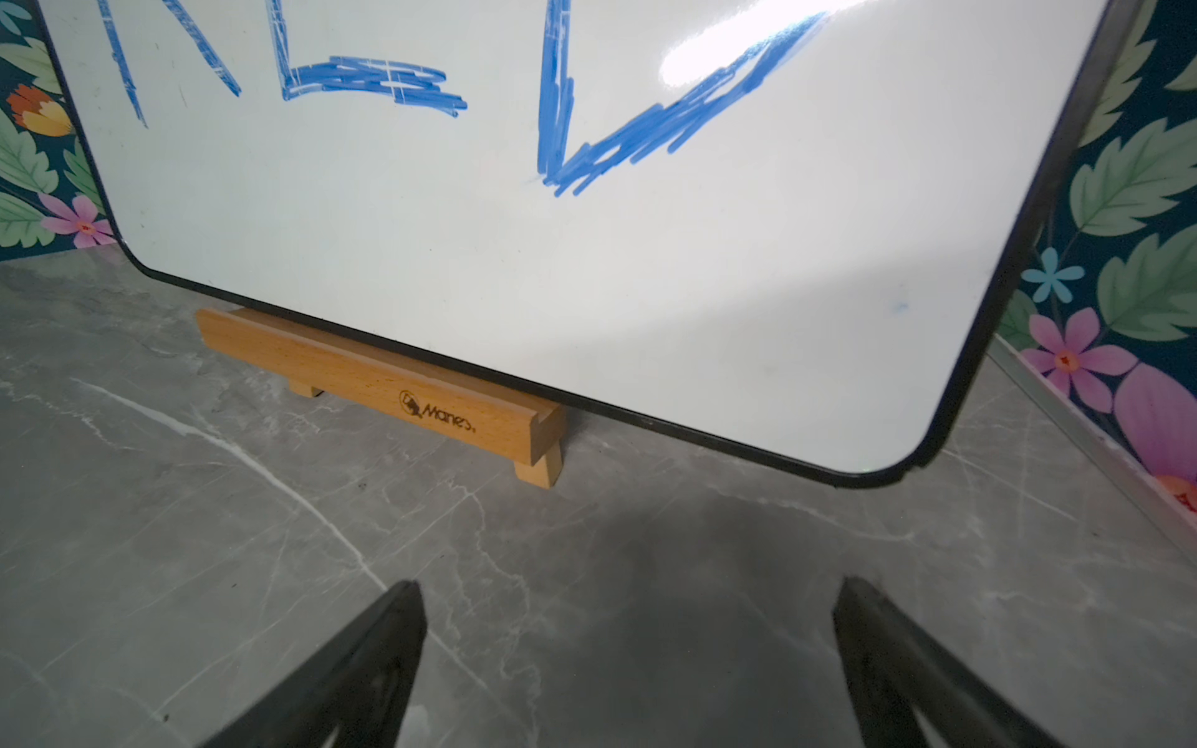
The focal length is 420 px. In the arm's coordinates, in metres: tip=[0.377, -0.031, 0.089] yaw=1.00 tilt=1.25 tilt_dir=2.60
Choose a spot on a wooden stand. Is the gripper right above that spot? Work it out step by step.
Wooden stand: pixel (382, 382)
Where the gripper would land: (639, 679)
Offset right in the image ≈ -0.102 m
Offset up in the image ≈ 0.087 m
Image right, in the arm's axes = (cos(yaw), sin(yaw)) = (cos(1.00), sin(1.00)) = (0.540, 0.841)
Image up, in the arm's axes = (-sin(yaw), cos(yaw)) = (-0.841, 0.540)
Move = offset right · image right + offset up · image up = -0.102 · (0.540, 0.841) + 0.087 · (-0.841, 0.540) = (-0.128, -0.039) m
New position = tip + move = (0.377, -0.031) + (-0.128, -0.039) = (0.249, -0.070) m
Distance to move = √((-0.128)² + (-0.039)²) = 0.134 m
Lined up (within 0.02 m)? 0.134 ≥ 0.02, so no
